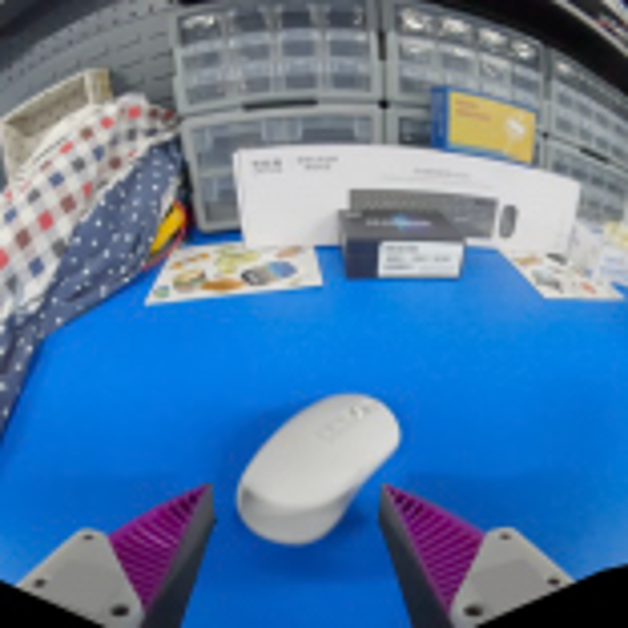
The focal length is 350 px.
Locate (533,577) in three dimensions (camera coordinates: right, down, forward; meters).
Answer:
(0.062, 0.067, 0.058)

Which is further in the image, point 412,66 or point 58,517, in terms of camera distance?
point 412,66

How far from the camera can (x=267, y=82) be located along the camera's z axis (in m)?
0.403

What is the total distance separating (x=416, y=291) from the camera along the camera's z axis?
38.5 centimetres

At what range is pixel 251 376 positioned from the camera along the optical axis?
284 millimetres

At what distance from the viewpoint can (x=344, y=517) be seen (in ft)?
0.607

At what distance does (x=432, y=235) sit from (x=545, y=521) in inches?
12.52

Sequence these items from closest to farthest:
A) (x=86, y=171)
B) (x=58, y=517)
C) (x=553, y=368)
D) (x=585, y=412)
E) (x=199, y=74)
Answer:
1. (x=58, y=517)
2. (x=585, y=412)
3. (x=553, y=368)
4. (x=86, y=171)
5. (x=199, y=74)

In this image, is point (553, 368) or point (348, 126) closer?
point (553, 368)

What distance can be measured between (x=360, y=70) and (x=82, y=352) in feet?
1.616

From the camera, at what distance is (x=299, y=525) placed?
166 millimetres

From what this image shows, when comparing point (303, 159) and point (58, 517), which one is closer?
point (58, 517)

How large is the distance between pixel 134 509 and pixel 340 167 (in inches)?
16.44

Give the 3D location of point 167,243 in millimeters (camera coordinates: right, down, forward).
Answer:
(-213, -108, 480)

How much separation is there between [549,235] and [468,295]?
248 mm

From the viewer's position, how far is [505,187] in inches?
16.69

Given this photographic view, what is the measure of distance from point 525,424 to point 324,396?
0.543 ft

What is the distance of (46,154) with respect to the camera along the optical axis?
0.351 meters

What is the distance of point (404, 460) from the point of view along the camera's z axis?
0.708 feet

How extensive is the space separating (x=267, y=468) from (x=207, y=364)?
137 mm

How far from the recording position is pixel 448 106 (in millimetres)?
366

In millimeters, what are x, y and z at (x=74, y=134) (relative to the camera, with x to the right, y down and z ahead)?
(-308, -253, 338)

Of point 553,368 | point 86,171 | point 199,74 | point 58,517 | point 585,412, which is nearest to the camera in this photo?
point 58,517
